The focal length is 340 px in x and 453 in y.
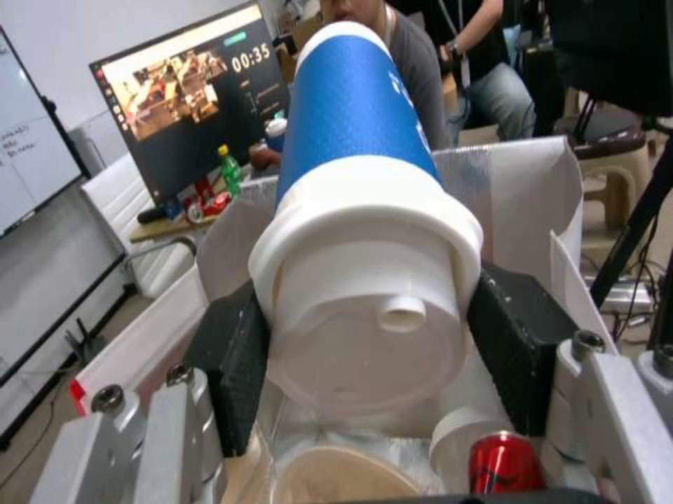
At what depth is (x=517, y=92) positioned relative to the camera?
5.128 ft

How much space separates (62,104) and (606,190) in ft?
10.193

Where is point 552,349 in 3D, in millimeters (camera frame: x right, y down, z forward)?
(52, 17, 82)

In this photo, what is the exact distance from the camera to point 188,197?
4.121 feet

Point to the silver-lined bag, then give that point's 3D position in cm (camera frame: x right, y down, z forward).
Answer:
(526, 189), at (14.3, -3.8, 25.5)

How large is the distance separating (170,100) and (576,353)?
1259 mm

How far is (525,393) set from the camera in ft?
0.283

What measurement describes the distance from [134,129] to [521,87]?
63.48 inches

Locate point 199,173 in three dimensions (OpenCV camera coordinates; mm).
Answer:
(-484, -221, 1199)

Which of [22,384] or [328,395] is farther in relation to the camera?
[22,384]

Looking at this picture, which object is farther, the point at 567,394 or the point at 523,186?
the point at 523,186

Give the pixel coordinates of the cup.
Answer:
[365,231]

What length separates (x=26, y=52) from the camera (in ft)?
6.648

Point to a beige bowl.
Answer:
(343,476)

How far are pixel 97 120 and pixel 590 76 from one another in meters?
2.721

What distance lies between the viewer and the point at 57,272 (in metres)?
2.238

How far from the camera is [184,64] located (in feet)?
3.653

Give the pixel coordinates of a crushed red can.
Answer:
(505, 462)

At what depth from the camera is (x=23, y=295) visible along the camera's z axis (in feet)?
6.769

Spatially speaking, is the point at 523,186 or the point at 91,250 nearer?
the point at 523,186

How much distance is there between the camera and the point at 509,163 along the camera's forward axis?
0.849ft
